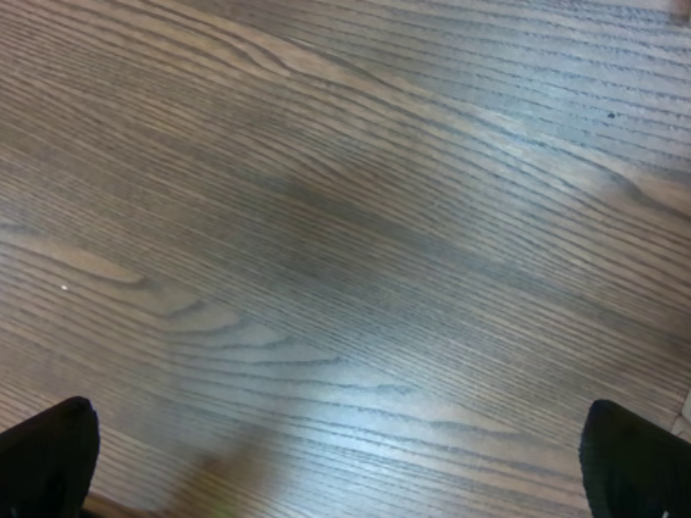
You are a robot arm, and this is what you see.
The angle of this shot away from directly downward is 16°.
